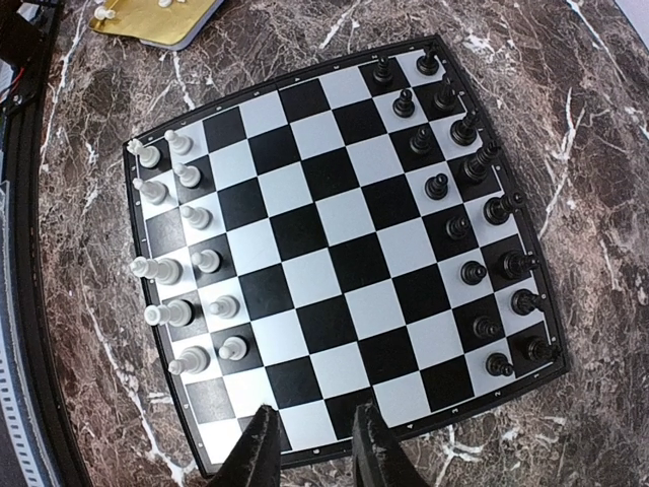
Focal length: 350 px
Q: fingers -> the small white pawn at (181, 144): lateral, vertical, depth?
A: 102 mm left, 51 mm up, 188 mm forward
Q: How far do I need to slide sideways to line up with the board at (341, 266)?
A: 16 mm right
Q: How much approach distance remains between the fingertips and the board?
A: around 132 mm
